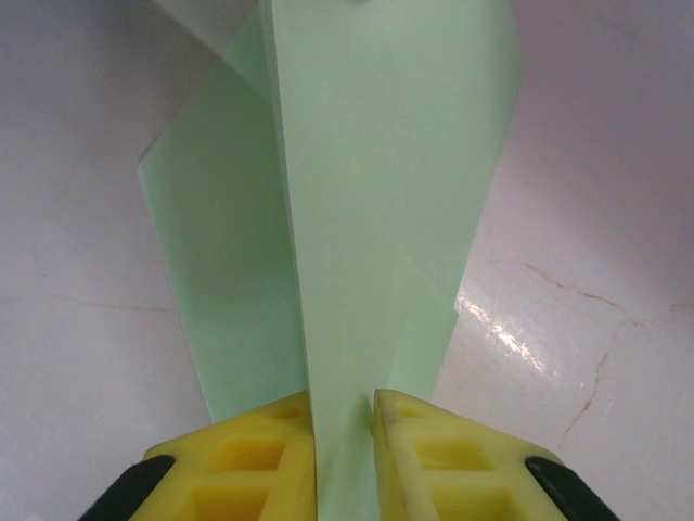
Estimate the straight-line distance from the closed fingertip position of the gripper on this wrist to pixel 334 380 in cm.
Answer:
1.4

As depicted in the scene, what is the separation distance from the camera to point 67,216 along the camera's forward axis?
0.11m

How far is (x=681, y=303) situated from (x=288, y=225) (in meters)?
0.13

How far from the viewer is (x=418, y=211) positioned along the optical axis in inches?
5.11

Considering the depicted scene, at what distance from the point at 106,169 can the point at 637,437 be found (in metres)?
0.17

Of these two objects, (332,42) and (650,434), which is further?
(332,42)

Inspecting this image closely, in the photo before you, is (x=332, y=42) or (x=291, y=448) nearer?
(x=291, y=448)

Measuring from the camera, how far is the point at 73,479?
9.1 centimetres

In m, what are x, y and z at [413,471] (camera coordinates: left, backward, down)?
(-0.010, -0.061, 0.030)

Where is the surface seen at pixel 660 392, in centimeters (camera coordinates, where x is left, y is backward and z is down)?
(-9.7, -12.9, 4.0)

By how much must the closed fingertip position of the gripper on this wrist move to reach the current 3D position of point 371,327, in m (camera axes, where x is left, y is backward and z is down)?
(-0.006, -0.020, -0.016)

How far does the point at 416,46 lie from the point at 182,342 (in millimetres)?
127

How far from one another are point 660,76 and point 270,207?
17.9cm

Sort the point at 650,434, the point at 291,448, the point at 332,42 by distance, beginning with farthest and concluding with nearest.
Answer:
the point at 332,42
the point at 650,434
the point at 291,448

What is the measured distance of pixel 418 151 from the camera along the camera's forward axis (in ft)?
0.45

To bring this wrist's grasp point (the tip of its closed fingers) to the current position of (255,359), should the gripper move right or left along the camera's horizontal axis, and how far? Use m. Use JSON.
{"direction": "left", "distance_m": 0.024}

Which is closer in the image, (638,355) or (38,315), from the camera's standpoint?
(38,315)

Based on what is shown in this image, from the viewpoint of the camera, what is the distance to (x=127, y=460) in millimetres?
95

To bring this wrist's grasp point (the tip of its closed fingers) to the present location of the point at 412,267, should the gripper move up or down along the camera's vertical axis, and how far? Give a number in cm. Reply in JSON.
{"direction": "up", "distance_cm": 3.2}

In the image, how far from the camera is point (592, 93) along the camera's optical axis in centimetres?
16.7

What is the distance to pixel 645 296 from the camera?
14.0cm

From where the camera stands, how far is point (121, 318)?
10.4 centimetres

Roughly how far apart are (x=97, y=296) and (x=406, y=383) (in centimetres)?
8.1

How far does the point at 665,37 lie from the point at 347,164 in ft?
0.56

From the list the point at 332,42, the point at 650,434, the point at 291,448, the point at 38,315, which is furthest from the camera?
the point at 332,42

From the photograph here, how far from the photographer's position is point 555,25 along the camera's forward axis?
17.7 centimetres

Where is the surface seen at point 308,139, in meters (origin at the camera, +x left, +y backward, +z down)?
(0.011, -0.130, -0.037)
